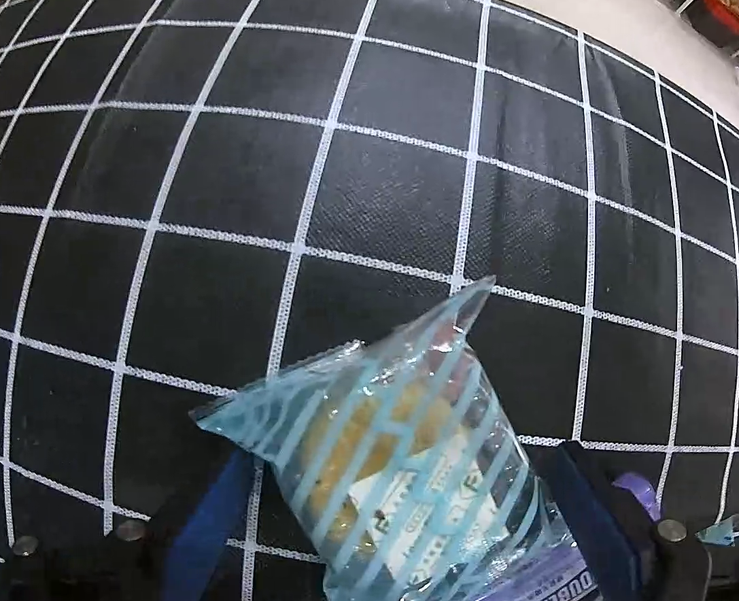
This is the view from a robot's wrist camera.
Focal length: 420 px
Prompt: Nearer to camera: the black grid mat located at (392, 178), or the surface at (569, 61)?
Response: black grid mat located at (392, 178)

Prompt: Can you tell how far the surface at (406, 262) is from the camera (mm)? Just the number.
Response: 133

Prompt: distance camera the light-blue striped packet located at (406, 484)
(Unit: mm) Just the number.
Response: 90

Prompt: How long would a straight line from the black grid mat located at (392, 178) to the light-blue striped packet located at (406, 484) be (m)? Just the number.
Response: 0.10

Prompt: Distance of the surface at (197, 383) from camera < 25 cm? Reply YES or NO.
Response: YES

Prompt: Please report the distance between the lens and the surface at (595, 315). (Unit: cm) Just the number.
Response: 14

